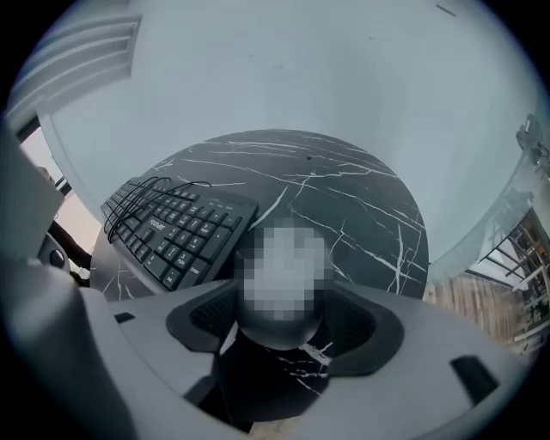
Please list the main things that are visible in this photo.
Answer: The photo shows a black keyboard with a cable, a round dark table with white veining, the jaws of a gripper, a pixelated area between the jaws, a pale wall and part of a wooden floor.
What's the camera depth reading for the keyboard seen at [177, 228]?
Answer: 12.5 centimetres
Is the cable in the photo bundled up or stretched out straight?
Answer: The cable is bundled up in loose loops.
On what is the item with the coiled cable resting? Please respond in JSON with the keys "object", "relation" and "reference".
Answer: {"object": "keyboard", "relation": "on", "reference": "round table"}
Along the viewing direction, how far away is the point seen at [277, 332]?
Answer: 7.0 centimetres
